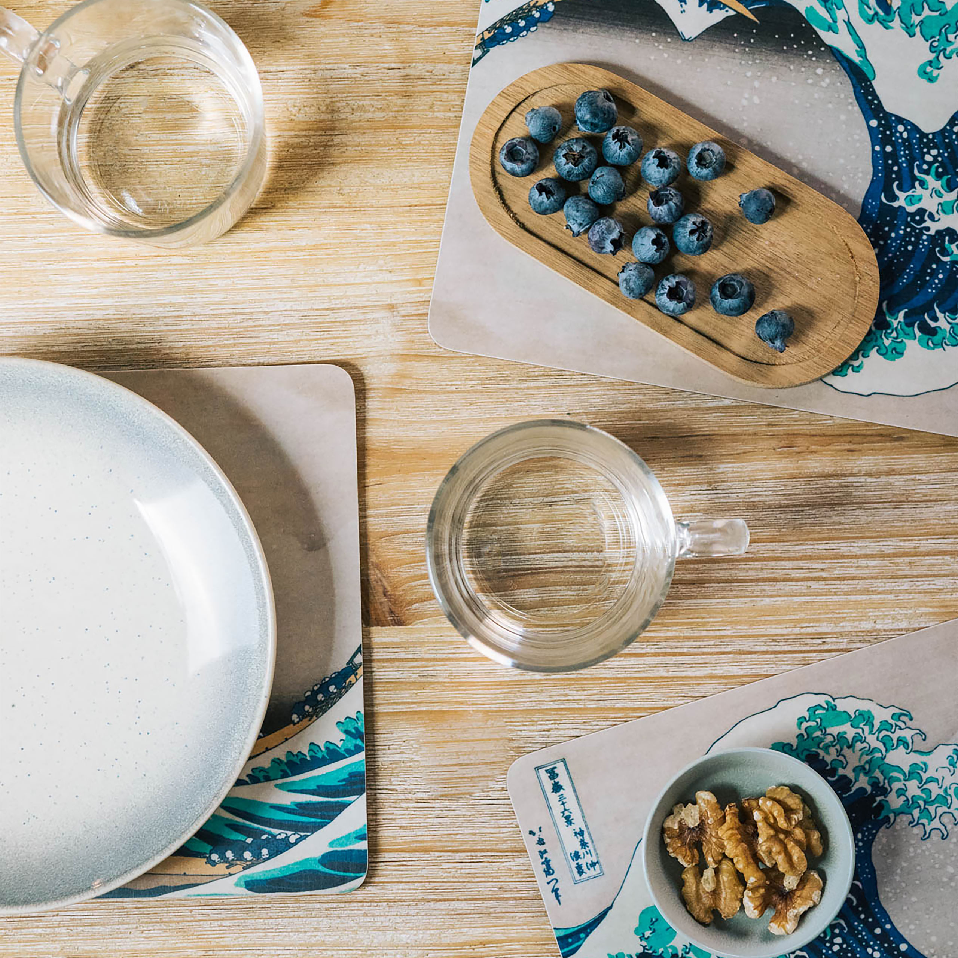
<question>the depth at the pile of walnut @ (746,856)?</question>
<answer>40.6 centimeters</answer>
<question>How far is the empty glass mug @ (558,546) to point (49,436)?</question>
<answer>20.5 centimeters</answer>
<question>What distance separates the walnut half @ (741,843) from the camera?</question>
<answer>40.8 centimeters</answer>
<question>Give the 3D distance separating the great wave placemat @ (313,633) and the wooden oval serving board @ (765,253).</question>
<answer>23.6 centimeters</answer>
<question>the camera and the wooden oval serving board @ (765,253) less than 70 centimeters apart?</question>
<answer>Yes</answer>
